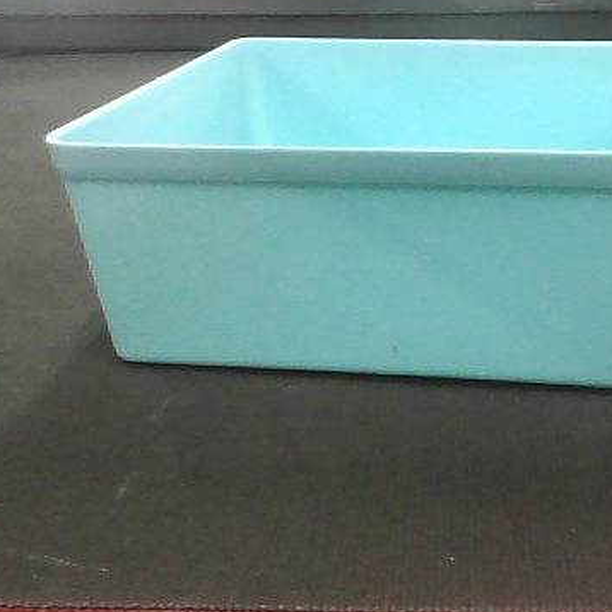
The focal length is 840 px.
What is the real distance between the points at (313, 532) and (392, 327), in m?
0.096
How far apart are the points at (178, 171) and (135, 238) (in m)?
0.037
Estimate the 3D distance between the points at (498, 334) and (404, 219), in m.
0.059
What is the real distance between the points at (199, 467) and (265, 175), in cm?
10.9
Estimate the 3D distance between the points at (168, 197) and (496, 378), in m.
0.147
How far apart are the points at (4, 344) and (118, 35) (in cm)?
78.6
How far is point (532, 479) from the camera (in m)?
0.291
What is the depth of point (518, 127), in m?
0.523
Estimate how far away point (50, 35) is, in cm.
109.9
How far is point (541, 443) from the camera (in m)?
0.310
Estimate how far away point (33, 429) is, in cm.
32.5
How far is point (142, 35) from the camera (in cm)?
108.7
